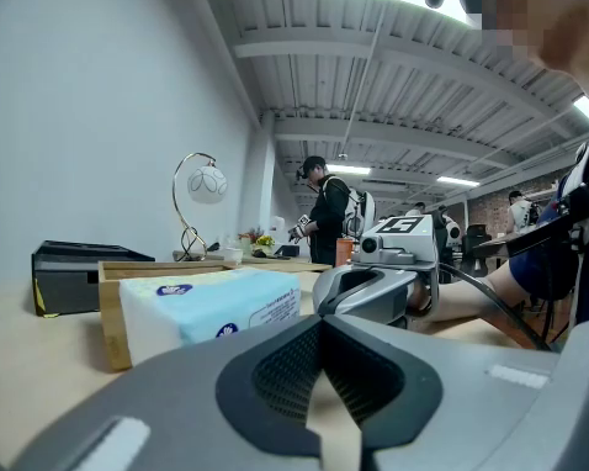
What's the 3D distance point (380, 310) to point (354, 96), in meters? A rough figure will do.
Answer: A straight line from point (380, 310) to point (354, 96) would be 3.12 m long.
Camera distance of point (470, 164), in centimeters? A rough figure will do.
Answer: The distance between the lens and point (470, 164) is 299 cm.
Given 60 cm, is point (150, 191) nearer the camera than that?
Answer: No
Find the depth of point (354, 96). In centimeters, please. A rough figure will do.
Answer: From where the picture was taken, point (354, 96) is about 227 cm away.
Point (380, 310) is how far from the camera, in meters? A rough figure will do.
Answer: Measured from the camera, point (380, 310) is 0.12 m away.
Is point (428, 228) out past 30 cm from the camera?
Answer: No
